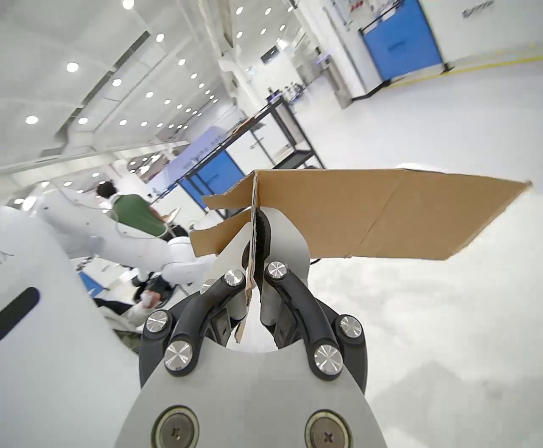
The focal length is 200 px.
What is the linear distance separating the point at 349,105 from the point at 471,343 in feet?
15.780

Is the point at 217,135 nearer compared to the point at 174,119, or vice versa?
the point at 217,135

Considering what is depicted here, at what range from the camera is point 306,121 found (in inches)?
186.72

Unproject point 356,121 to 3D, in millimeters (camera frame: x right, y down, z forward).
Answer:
(1526, -1503, 3223)

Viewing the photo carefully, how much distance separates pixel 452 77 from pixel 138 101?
18.394 feet

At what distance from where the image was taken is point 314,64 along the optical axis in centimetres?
428.1

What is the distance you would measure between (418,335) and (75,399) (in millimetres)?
480

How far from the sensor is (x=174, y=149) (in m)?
5.559

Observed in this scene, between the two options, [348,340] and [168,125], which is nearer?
[348,340]

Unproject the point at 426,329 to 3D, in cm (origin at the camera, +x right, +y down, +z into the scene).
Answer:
(25.8, 18.3, 29.3)

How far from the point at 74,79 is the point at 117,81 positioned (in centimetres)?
80.4

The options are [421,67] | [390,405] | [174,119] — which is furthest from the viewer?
[174,119]

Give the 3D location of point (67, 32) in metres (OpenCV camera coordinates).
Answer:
(-2.478, -2.299, 2.239)

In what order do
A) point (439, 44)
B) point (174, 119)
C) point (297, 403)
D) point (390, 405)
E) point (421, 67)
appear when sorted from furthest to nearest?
point (174, 119), point (421, 67), point (439, 44), point (390, 405), point (297, 403)

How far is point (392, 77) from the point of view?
3.240 m

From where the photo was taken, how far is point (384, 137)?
2229mm

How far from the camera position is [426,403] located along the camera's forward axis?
0.753ft

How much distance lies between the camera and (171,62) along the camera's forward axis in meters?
4.137

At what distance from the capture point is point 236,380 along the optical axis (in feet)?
0.171

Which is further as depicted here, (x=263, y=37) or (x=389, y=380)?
(x=263, y=37)

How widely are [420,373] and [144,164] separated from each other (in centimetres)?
620.1

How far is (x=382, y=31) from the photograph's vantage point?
2.831 m

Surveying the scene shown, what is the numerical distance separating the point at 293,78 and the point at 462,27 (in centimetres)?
345.2
